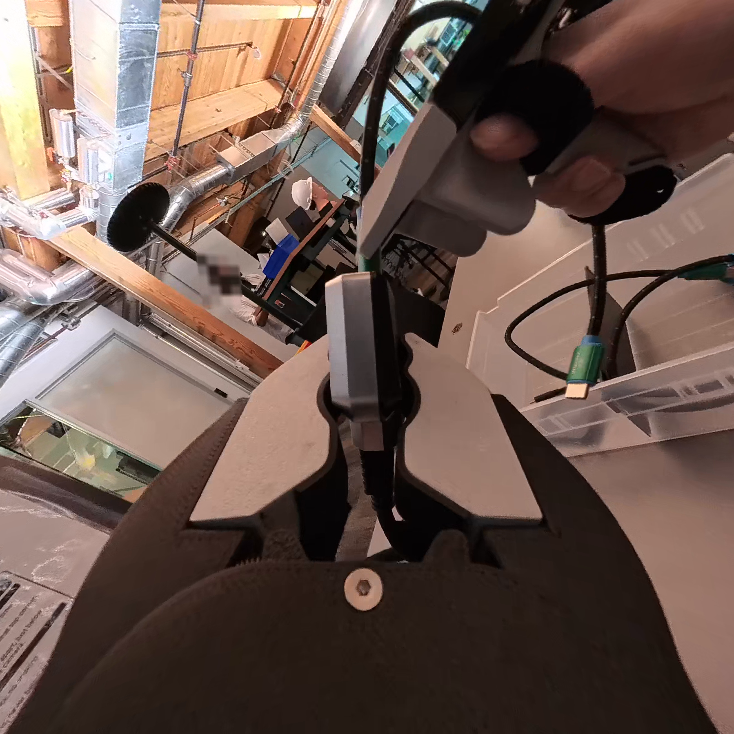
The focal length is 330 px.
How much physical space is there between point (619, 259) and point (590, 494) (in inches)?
15.96

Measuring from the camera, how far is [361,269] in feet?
0.468

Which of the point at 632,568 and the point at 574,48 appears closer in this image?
the point at 632,568

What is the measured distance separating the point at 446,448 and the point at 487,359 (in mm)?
391

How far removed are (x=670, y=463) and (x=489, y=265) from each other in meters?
0.718

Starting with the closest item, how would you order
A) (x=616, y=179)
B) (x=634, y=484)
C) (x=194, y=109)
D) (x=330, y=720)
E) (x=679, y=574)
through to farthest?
(x=330, y=720), (x=616, y=179), (x=679, y=574), (x=634, y=484), (x=194, y=109)

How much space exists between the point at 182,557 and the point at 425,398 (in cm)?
6.4

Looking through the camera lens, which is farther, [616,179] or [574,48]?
[616,179]

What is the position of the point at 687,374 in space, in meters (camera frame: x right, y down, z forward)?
(0.215, 0.005, 0.214)

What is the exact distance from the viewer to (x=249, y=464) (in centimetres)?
7.5

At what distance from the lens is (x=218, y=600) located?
50 millimetres

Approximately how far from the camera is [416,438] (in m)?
0.080

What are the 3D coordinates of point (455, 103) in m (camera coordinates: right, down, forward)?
(0.030, -0.089, 0.108)

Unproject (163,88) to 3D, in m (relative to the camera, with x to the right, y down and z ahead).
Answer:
(-2.175, -2.998, 3.533)

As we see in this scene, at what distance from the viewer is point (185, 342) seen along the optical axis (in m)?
4.454

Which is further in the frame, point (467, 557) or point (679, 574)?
point (679, 574)

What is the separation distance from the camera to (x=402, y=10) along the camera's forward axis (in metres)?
4.737

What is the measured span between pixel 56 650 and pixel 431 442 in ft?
0.233

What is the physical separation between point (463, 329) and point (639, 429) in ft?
1.737

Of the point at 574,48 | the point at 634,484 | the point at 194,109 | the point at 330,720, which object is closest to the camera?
the point at 330,720

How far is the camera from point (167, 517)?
65 millimetres

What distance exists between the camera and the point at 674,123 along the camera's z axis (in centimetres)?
12.7

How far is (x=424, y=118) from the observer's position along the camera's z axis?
11.1 centimetres
